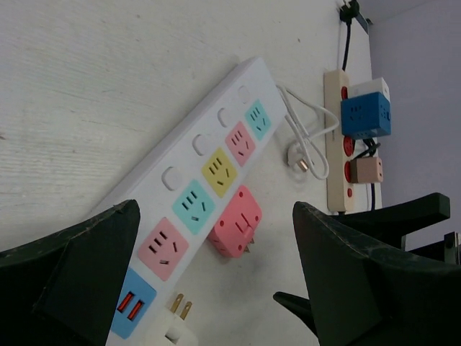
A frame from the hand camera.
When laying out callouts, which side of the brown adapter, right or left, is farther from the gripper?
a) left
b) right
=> b
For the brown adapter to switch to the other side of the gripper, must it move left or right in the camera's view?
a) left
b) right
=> a
